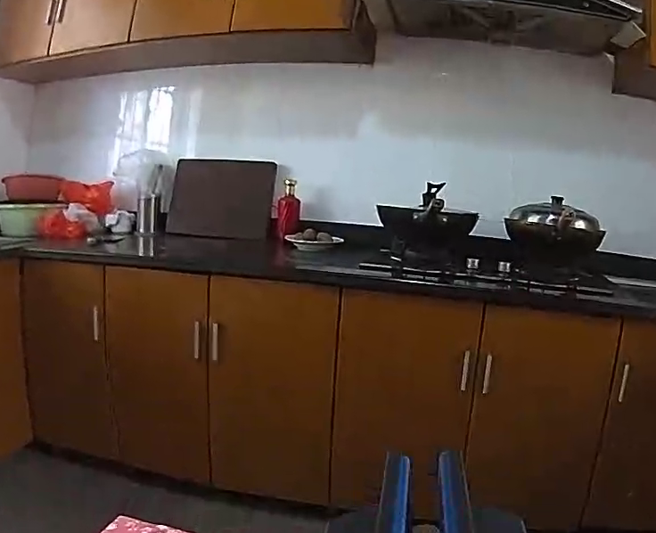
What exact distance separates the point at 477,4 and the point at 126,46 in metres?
1.166

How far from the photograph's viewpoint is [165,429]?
62.07 inches

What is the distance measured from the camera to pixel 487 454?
4.480 feet

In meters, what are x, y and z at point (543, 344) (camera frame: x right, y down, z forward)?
(0.541, 0.193, 1.304)

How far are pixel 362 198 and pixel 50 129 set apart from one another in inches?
58.62

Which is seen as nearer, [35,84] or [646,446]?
[646,446]

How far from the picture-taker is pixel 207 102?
6.714 ft

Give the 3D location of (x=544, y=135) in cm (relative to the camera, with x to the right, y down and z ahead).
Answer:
(73.0, -46.9, 177.0)

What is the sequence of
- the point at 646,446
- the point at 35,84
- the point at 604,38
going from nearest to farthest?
the point at 646,446, the point at 604,38, the point at 35,84

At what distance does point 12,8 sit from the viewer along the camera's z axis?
1831mm

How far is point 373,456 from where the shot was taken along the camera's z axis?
143.9 cm

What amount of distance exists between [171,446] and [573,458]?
1.181 metres

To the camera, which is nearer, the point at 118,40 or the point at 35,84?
the point at 118,40

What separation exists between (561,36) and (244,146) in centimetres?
118.2

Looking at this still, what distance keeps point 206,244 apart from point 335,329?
0.613m

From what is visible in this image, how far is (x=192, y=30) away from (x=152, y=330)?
37.39 inches

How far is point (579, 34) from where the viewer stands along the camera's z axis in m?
1.527

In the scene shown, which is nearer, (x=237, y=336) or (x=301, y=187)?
(x=237, y=336)

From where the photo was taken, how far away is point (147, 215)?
6.676 ft

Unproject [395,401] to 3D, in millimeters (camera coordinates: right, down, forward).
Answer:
(173, 353, 1405)

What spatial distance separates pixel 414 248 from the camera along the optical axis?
5.238 ft

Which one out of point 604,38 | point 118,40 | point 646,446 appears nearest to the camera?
point 646,446

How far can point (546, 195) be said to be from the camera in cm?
178.3
